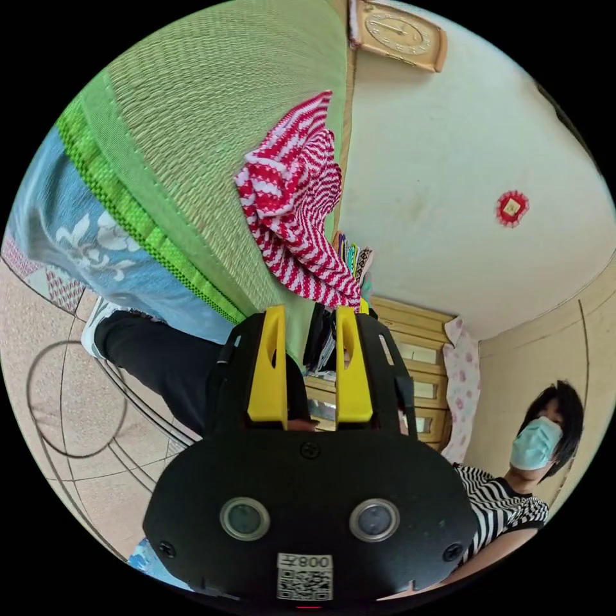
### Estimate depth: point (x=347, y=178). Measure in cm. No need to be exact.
The estimated depth of point (x=347, y=178) from the camera is 98 cm.

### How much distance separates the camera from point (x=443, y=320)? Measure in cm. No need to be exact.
Point (x=443, y=320) sits 202 cm from the camera.

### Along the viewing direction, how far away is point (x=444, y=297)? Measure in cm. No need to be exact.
Point (x=444, y=297) has a depth from the camera of 180 cm.

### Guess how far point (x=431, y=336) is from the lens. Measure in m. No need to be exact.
Point (x=431, y=336) appears at a camera distance of 1.95 m.

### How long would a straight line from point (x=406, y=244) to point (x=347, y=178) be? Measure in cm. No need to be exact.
The segment joining point (x=406, y=244) and point (x=347, y=178) has a length of 75 cm.

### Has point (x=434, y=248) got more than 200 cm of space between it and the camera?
no

